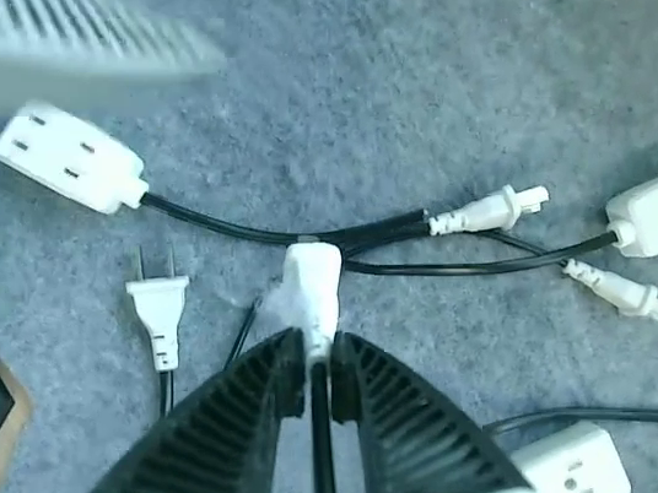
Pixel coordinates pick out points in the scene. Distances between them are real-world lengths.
A straight line from the spot at pixel (228,157) to the spot at pixel (426,60) would be 10.2 centimeters long.
The camera sees the spot at pixel (426,60) at a depth of 25.6 centimeters.
The estimated depth of the spot at pixel (149,144) from the camera is 24.5 centimeters.
The spot at pixel (133,491) appears at a camera distance of 8.1 centimeters.
